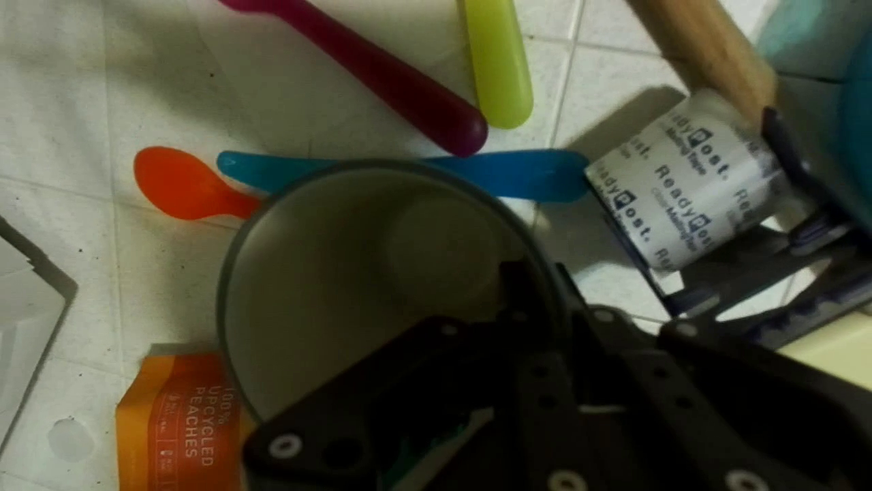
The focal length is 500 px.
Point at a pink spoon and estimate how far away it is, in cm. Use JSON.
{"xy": [446, 118], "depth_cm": 20.9}
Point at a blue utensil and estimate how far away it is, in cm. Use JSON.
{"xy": [528, 174], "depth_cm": 21.4}
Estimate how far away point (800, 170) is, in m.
0.157
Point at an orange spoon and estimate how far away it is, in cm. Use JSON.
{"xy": [182, 188], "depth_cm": 25.1}
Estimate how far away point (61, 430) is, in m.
0.318
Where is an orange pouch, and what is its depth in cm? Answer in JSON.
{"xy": [180, 428], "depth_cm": 24.1}
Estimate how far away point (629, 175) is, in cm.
17.2
